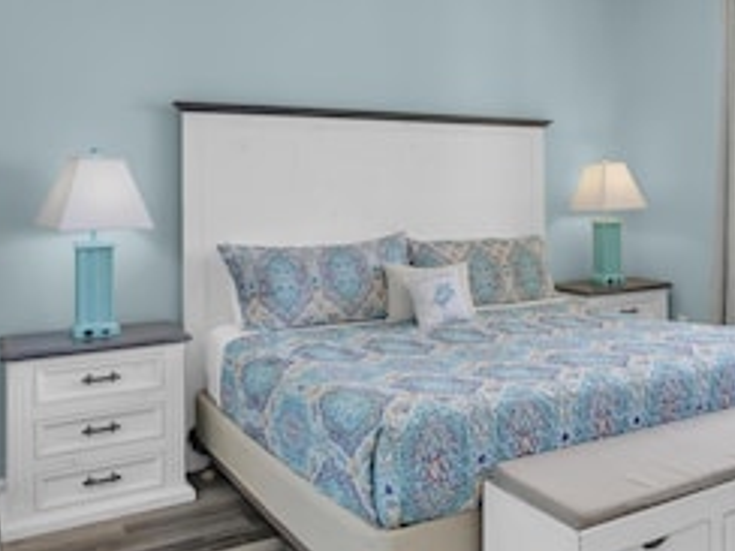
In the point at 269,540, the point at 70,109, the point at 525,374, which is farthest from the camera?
the point at 70,109

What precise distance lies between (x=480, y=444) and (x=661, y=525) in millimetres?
571

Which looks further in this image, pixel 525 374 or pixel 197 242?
pixel 197 242

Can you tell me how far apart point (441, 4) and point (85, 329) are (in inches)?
93.0

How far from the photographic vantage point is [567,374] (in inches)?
109

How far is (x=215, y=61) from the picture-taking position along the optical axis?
422 cm

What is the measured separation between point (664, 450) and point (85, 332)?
242 centimetres

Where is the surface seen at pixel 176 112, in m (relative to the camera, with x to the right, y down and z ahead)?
(-0.81, -0.74, 4.19)

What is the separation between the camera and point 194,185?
4.16 metres

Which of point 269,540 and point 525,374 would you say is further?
point 269,540

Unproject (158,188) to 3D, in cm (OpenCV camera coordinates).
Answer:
(-87, -40, 418)

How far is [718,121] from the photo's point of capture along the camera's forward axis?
14.3 ft

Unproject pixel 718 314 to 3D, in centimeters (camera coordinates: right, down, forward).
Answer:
(185, 21, 426)

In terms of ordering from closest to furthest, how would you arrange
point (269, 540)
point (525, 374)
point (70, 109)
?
point (525, 374), point (269, 540), point (70, 109)

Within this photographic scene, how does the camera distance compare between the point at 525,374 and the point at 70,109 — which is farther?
the point at 70,109

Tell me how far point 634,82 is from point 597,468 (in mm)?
3318

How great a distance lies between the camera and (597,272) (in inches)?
190

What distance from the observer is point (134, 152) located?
4.14 metres

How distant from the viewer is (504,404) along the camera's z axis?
252cm

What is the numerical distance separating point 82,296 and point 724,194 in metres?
3.03

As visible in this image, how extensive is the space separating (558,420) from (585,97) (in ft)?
9.89

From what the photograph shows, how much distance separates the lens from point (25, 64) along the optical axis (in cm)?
396

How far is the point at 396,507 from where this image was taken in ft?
7.96
